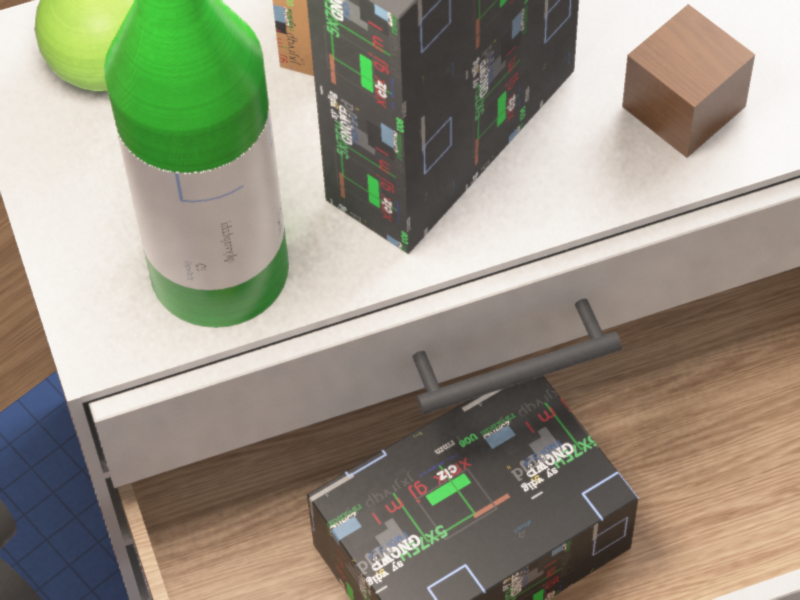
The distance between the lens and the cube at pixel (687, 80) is 1.3 metres.
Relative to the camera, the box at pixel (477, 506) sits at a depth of 1.3 metres.
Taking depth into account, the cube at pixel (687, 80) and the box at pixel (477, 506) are 0.3 metres apart.
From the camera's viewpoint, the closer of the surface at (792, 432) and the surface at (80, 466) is the surface at (792, 432).
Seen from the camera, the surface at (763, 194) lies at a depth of 1.3 metres.
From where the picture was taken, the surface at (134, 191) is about 1.2 metres away.
